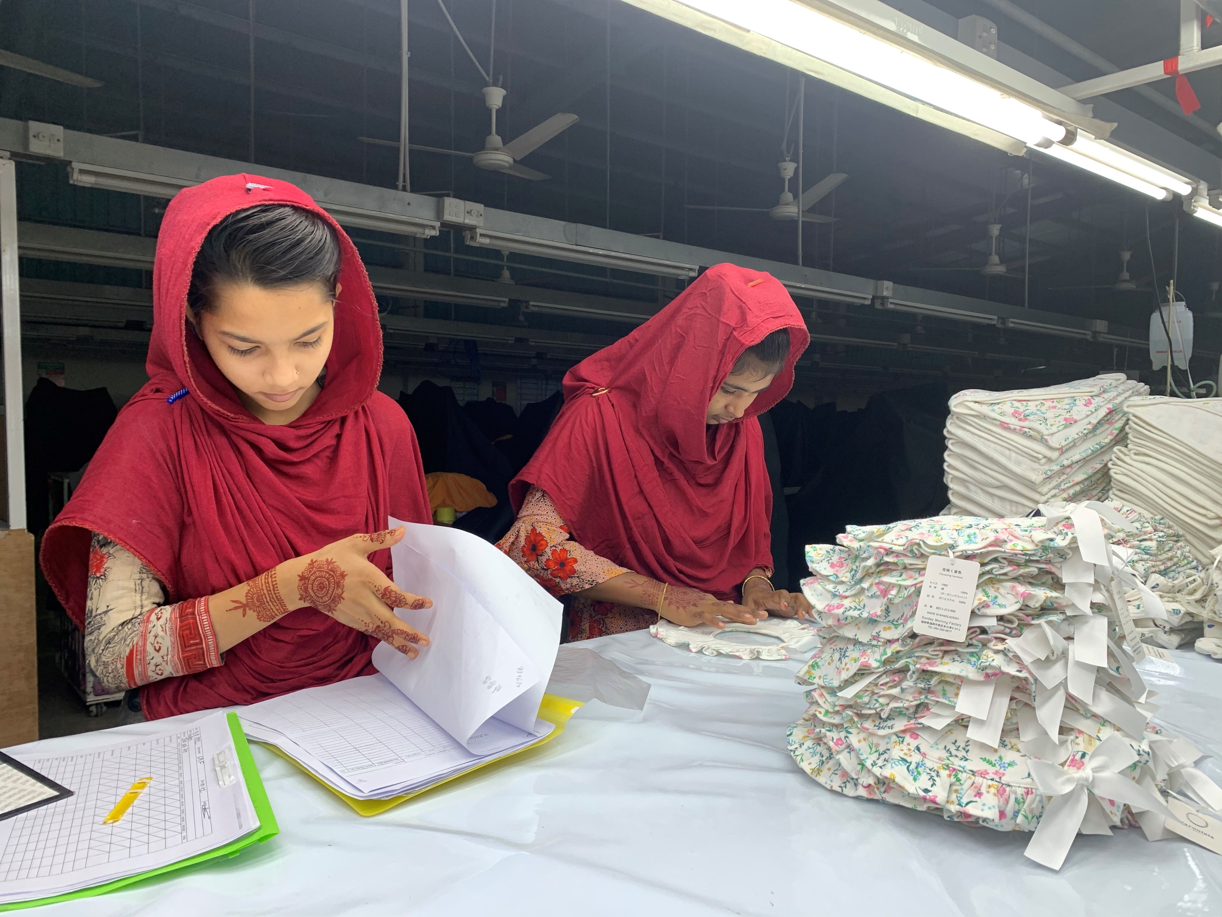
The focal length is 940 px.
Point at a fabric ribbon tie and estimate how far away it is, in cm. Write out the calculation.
Pixel: (1079, 796)
Endpoints: (1024, 852), (1135, 754)
Apparent size = sqrt((1135 - 1024)^2 + (852 - 754)^2) = 148 px
True size: about 10.5 cm
Depth = focal length * true size / apparent size = 940 * 10.5 / 148 = 66.7 cm
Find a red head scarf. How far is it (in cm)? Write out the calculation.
Pixel: (243, 472)
Endpoints: (225, 703), (265, 179)
Apparent size = sqrt((265 - 225)^2 + (703 - 179)^2) = 526 px
True size: about 53.4 cm
Depth = focal length * true size / apparent size = 940 * 53.4 / 526 = 95.4 cm
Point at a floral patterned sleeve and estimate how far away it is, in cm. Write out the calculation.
Pixel: (141, 624)
Endpoints: (89, 549), (188, 674)
Apparent size = sqrt((188 - 89)^2 + (674 - 549)^2) = 159 px
True size: about 14.9 cm
Depth = focal length * true size / apparent size = 940 * 14.9 / 159 = 88.1 cm
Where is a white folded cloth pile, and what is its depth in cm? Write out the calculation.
Pixel: (1034, 444)
Endpoints: (946, 476), (1149, 390)
Apparent size = sqrt((1149 - 946)^2 + (476 - 390)^2) = 220 px
True size: about 34.1 cm
Depth = focal length * true size / apparent size = 940 * 34.1 / 220 = 145.7 cm
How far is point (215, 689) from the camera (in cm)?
94.3
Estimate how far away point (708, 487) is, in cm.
142.9
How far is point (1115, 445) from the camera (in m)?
1.440
